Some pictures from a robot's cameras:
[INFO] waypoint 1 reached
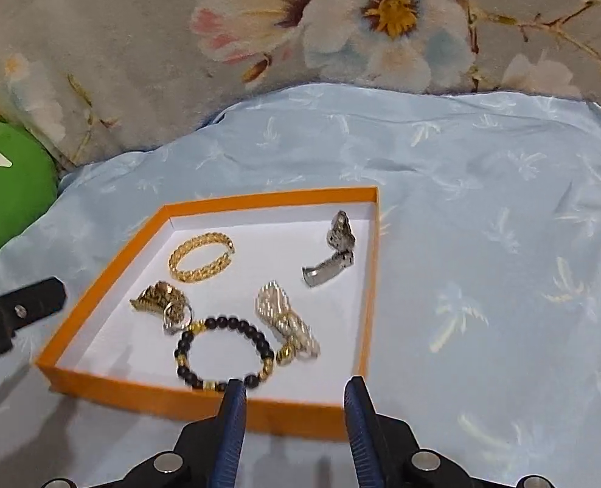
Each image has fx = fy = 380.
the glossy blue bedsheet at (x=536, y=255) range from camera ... 242 millimeters
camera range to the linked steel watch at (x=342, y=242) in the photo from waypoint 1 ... 284 millimeters
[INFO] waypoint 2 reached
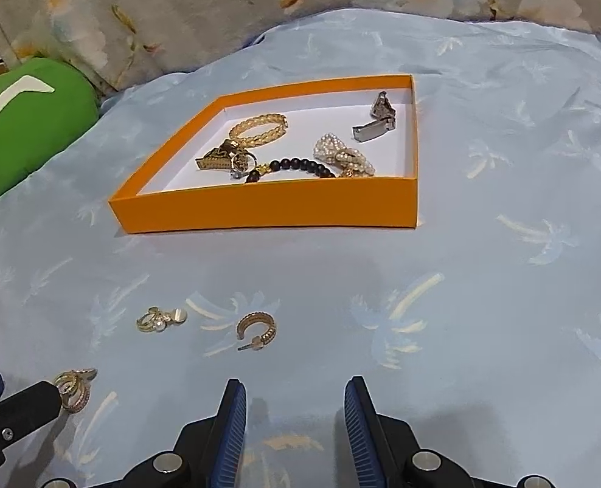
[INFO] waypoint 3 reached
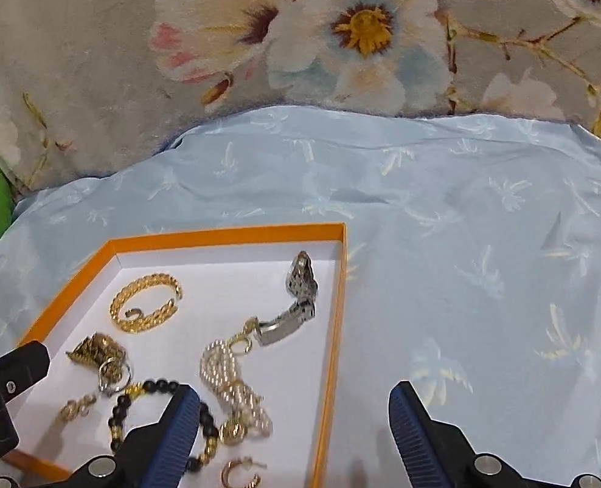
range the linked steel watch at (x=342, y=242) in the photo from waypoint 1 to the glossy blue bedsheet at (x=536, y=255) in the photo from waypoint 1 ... 150 millimeters
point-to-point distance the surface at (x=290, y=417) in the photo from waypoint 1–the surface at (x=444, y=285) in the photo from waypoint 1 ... 141 millimeters
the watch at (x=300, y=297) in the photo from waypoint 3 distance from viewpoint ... 237 millimeters
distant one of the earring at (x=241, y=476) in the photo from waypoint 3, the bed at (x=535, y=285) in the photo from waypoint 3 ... the bed
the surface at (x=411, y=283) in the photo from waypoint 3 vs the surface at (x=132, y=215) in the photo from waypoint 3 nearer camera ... the surface at (x=411, y=283) in the photo from waypoint 3
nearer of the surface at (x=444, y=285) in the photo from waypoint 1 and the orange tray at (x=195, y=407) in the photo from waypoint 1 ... the orange tray at (x=195, y=407) in the photo from waypoint 1
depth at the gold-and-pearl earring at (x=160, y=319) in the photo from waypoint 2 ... 181 millimeters
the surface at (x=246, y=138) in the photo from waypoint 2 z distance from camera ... 328 millimeters
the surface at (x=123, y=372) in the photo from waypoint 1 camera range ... 219 millimeters
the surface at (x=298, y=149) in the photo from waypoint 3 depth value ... 393 millimeters
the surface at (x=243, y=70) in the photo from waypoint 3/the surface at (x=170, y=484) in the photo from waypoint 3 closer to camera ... the surface at (x=170, y=484) in the photo from waypoint 3
